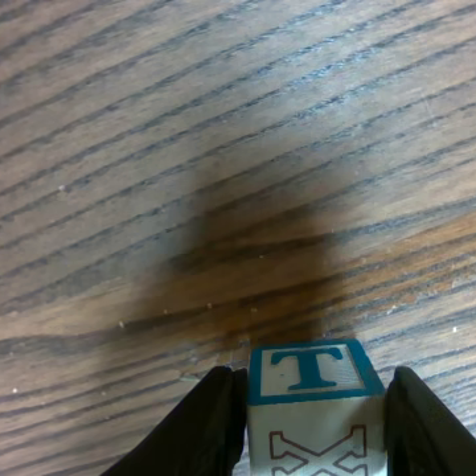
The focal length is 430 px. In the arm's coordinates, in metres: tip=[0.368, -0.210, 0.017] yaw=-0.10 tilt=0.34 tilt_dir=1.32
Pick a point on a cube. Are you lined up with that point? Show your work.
Cube: pixel (316, 394)
Where the gripper would land: (297, 390)
Error right in the image ≈ 0.004 m
Error up in the image ≈ 0.000 m
Image right, in the arm's axes = (cos(yaw), sin(yaw)) = (cos(-0.10), sin(-0.10)) = (0.995, -0.100)
Image up, in the arm's axes = (-sin(yaw), cos(yaw)) = (0.100, 0.995)
Move = error right × image right + error up × image up = 0.004 × (0.995, -0.100) + 0.000 × (0.100, 0.995) = (0.004, 0.000) m
New position = tip + move = (0.368, -0.210) + (0.004, 0.000) = (0.372, -0.210) m
Length of the move = √(0.004² + 0.000²) = 0.004 m
Lined up (within 0.02 m)? 0.004 < 0.02, so yes
